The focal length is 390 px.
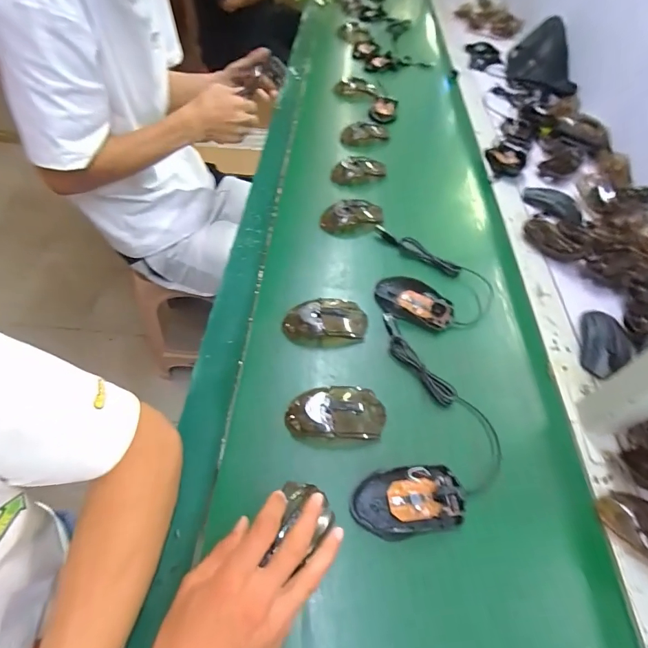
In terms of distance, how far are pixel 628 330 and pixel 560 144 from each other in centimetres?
50.8

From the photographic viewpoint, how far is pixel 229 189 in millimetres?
1009

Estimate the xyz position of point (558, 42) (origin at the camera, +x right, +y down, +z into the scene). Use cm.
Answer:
(63.0, -75.7, 104.7)

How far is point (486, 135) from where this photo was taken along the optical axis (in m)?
0.921

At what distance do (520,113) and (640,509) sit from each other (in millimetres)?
861

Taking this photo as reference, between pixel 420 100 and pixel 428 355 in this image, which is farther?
pixel 420 100

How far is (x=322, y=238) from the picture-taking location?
63.4 centimetres

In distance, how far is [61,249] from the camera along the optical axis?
176.0 cm

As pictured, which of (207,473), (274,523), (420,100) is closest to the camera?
(274,523)

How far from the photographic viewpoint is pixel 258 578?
29.9cm

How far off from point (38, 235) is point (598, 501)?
217.4 cm

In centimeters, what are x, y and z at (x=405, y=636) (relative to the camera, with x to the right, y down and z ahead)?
(10.8, 41.5, 51.7)

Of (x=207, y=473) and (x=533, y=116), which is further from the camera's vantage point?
(x=533, y=116)

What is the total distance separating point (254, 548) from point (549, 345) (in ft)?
1.521

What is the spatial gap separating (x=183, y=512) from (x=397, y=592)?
14.04 inches

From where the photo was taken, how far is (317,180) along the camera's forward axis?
74.1cm

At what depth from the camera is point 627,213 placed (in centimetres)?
72.2

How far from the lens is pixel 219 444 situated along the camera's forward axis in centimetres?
41.6

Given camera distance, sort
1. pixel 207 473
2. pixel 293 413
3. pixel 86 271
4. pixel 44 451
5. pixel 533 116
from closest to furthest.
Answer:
pixel 44 451 → pixel 207 473 → pixel 293 413 → pixel 533 116 → pixel 86 271

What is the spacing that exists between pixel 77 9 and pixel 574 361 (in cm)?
80.8

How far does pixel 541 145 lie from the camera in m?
0.865

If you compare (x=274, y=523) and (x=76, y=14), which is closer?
(x=274, y=523)

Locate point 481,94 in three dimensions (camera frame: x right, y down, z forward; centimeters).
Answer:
(42.0, -61.3, 104.1)
